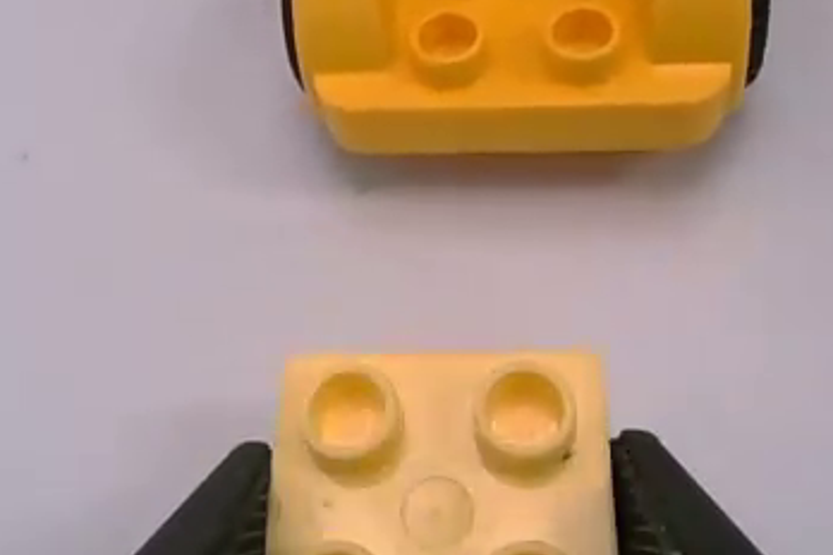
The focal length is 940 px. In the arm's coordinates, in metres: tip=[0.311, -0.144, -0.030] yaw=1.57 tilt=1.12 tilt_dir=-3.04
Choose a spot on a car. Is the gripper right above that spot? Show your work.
Car: at (527, 116)
Going straight down, the gripper lands at: (444, 491)
Gap right in the picture ≈ 0.012 m
Gap up in the picture ≈ 0.042 m
Picture right, in the arm's axes = (cos(yaw), sin(yaw)) = (cos(1.57), sin(1.57)) = (0.001, 1.000)
Picture up, in the arm's axes = (-sin(yaw), cos(yaw)) = (-1.000, 0.001)
Move = gap right * picture right + gap up * picture up = 0.012 * (0.001, 1.000) + 0.042 * (-1.000, 0.001) = (-0.042, 0.012) m
New position = tip + move = (0.311, -0.144) + (-0.042, 0.012) = (0.269, -0.132) m
Distance to move = sqrt((-0.042)^2 + 0.012^2) = 0.044 m
Lined up (within 0.02 m)? 0.044 >= 0.02, so no
